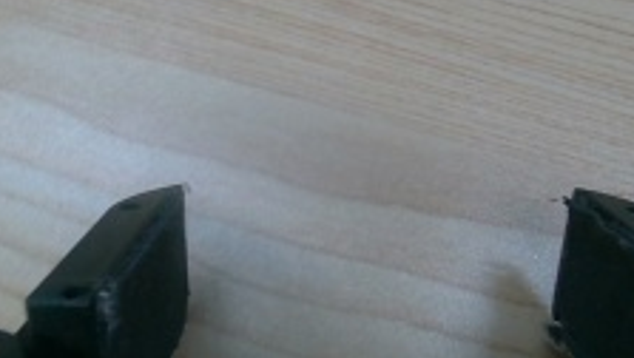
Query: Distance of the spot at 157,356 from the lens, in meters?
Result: Looks like 0.08 m.
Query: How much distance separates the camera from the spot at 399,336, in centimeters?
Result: 11 cm or so.
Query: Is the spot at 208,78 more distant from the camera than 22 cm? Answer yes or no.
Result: No
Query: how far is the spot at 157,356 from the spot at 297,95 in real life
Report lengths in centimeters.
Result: About 7 cm, straight-line.
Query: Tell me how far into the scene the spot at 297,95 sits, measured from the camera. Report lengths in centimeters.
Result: The depth is 13 cm.
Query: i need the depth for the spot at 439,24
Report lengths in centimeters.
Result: 14 cm.
